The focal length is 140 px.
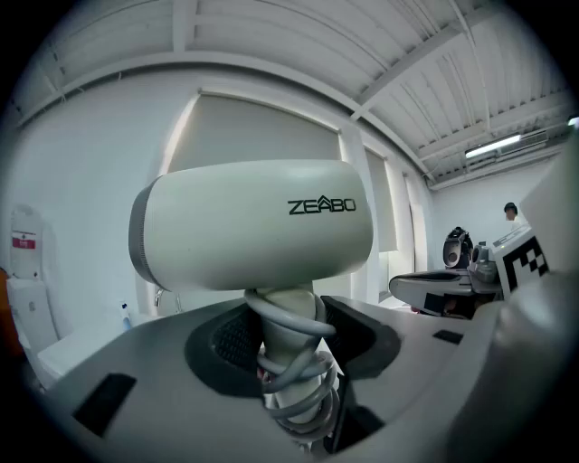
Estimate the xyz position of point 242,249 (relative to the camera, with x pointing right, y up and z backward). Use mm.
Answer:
(-22, -9, -60)

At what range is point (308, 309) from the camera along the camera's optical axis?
0.08 m

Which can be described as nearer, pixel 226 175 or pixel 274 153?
pixel 226 175

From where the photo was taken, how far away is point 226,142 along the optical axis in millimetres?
820

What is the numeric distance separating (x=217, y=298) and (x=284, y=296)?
84.3cm

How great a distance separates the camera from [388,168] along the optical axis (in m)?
1.82

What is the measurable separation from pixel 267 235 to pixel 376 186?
2.01 metres

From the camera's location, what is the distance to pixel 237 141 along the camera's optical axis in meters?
0.85

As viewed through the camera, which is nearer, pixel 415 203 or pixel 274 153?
pixel 274 153

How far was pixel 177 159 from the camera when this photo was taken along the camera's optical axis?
0.67 m

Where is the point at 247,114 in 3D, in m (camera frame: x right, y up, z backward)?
(-0.360, 0.970, -0.907)

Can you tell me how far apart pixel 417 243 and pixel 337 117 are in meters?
2.25

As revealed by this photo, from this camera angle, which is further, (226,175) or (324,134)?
(324,134)

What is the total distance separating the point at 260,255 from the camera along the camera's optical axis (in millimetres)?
62

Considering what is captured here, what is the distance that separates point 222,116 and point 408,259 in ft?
8.75

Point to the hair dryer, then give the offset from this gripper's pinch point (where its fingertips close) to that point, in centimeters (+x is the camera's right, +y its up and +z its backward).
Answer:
[254,227], offset (-2.4, 5.5, 5.0)

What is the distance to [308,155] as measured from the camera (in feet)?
3.69

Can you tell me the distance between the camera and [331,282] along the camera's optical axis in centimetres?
109.2
